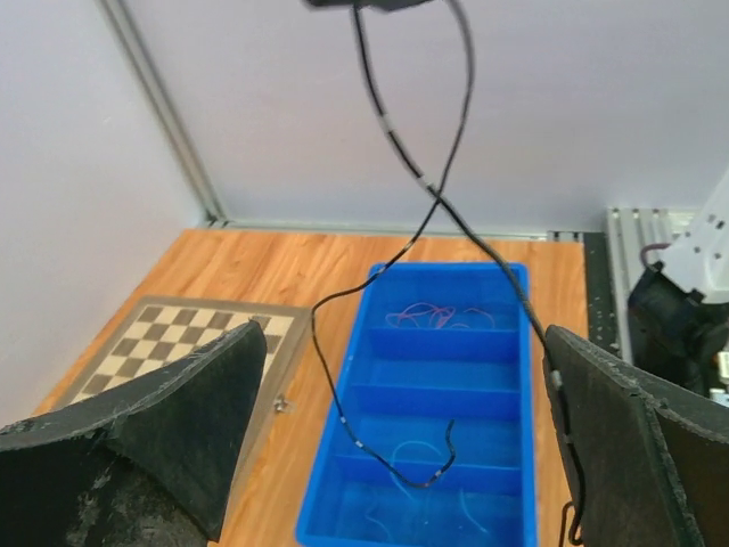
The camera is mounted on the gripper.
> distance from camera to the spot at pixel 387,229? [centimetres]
89.9 cm
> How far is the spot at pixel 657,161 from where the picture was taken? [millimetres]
695 mm
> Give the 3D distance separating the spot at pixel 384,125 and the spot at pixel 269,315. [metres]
0.339 m
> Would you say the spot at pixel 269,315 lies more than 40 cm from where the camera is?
yes
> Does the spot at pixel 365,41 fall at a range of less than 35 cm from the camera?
no
